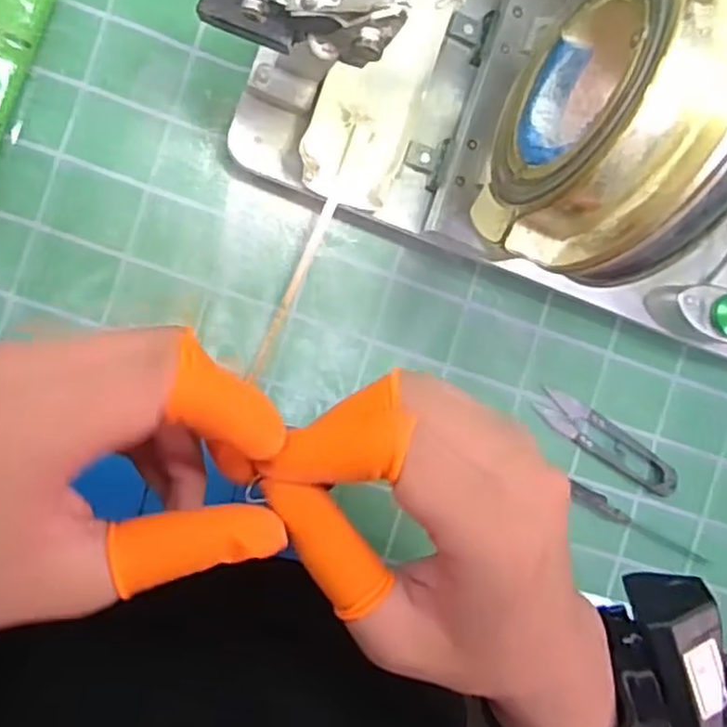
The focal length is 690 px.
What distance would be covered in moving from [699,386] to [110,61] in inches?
15.38

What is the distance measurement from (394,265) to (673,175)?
0.608ft

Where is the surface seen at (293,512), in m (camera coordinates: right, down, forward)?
(-0.025, 0.049, 0.231)

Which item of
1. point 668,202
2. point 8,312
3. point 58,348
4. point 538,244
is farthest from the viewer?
point 8,312

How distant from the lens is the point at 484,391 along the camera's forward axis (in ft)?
1.378

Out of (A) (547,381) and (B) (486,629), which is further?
(A) (547,381)

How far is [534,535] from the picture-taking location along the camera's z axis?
219 millimetres

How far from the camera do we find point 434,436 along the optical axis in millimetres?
220

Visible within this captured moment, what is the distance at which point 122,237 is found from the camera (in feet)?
1.120

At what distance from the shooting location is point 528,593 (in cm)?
22.2

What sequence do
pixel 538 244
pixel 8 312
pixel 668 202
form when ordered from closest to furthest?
pixel 668 202
pixel 538 244
pixel 8 312

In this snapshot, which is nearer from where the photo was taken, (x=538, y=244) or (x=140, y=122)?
(x=538, y=244)

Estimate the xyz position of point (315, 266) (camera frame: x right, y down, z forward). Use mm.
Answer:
(-29, -54, 380)

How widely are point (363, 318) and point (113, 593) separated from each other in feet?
0.734

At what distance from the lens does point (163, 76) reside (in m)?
0.342

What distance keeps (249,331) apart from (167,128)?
11.5 centimetres

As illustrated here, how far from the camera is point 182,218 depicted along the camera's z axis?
13.85 inches

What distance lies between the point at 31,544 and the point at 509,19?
331 mm

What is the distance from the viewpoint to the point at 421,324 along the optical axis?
405mm

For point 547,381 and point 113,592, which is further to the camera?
point 547,381

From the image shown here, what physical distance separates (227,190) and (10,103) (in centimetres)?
11.5

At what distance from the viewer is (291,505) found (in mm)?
231

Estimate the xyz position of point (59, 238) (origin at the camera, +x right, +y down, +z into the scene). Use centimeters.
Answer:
(-15.5, -6.4, 32.9)
